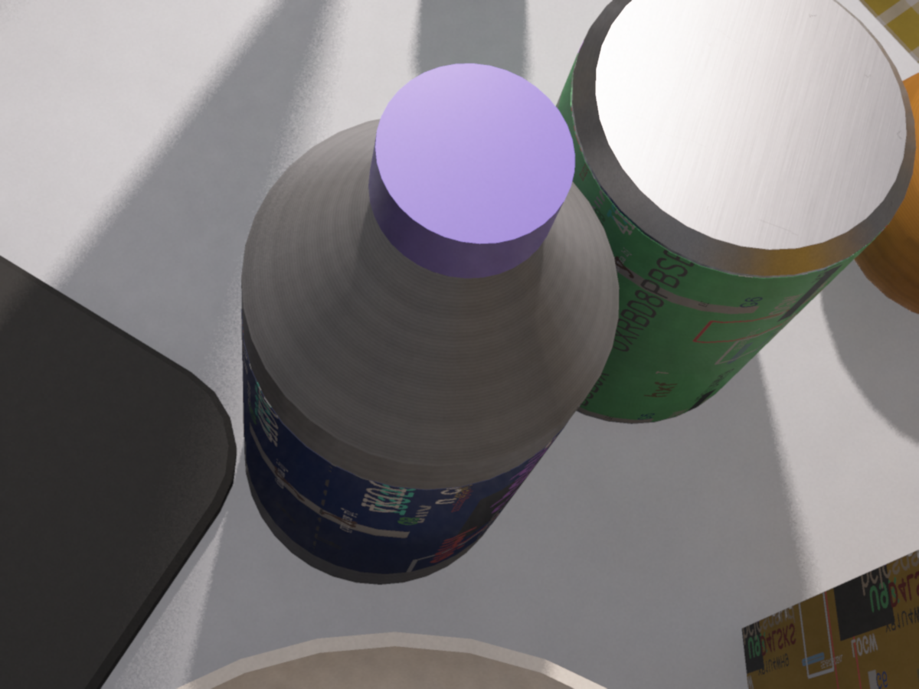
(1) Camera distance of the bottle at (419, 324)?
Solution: about 0.22 metres
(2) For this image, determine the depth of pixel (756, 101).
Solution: about 0.28 metres
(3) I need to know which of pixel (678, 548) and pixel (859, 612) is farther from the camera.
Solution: pixel (678, 548)
